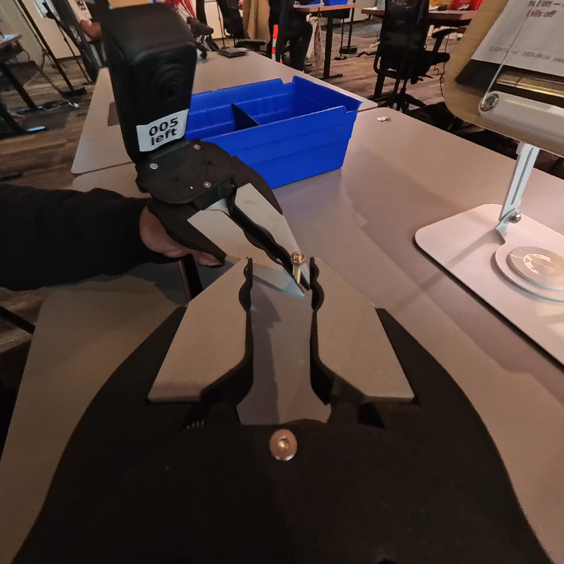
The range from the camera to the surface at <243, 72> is 96.0cm.
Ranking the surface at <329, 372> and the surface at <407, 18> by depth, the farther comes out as the surface at <407, 18>.
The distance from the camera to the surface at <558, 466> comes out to 16.4cm.
